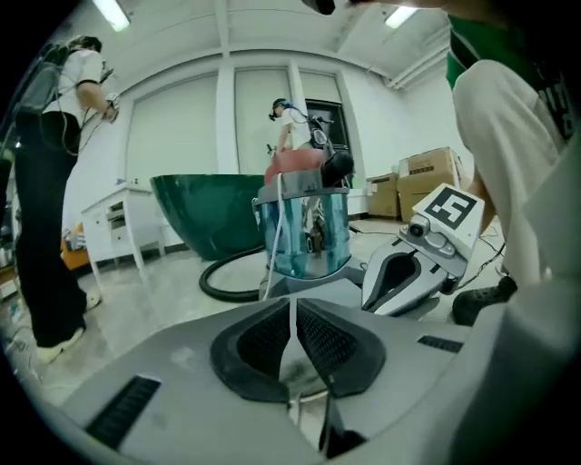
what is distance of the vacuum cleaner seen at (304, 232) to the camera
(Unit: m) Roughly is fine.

0.34 metres

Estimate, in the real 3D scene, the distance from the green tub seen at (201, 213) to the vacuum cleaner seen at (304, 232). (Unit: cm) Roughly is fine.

75 centimetres

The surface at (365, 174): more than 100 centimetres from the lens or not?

yes

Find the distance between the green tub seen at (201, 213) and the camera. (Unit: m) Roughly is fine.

0.77 metres

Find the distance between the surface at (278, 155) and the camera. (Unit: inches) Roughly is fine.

14 inches

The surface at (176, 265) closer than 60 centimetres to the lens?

no

